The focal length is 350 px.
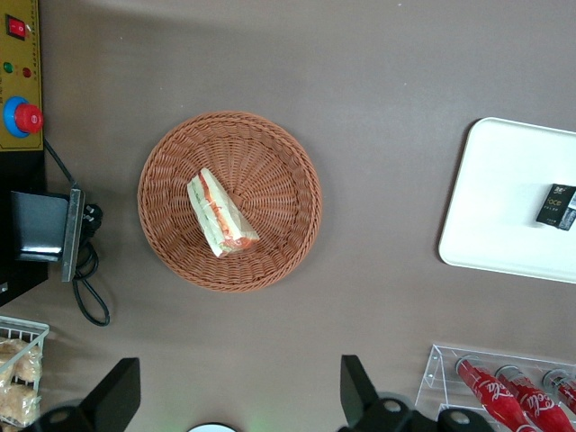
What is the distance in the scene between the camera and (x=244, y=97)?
580mm

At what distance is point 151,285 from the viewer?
64.1 centimetres

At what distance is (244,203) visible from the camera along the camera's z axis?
606 mm

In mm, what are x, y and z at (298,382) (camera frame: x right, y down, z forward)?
(15, 319, 689)

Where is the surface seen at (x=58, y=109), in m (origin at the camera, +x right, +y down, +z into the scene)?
(-0.384, -0.185, 0.575)

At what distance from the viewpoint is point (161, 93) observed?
0.575m

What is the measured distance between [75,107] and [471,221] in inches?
28.08

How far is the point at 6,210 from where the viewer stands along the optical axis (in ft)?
1.664

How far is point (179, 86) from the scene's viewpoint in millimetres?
574

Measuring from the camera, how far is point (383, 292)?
0.655 metres

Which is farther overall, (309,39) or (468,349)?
(468,349)

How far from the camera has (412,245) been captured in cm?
63.8

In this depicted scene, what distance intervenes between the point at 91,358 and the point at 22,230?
0.948ft

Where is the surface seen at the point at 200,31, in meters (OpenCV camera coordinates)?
(-0.145, -0.305, 0.558)

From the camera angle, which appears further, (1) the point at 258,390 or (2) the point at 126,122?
(1) the point at 258,390

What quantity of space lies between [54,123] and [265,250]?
0.414 metres

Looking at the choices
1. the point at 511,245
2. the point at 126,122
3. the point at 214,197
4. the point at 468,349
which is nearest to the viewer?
the point at 214,197

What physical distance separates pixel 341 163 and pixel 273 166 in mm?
119

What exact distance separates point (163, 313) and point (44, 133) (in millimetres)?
372

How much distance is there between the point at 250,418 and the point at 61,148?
616 mm

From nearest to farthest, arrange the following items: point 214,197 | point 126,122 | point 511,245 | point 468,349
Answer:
point 214,197 → point 126,122 → point 511,245 → point 468,349

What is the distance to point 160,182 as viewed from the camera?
58.1 centimetres

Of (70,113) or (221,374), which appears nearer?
(70,113)
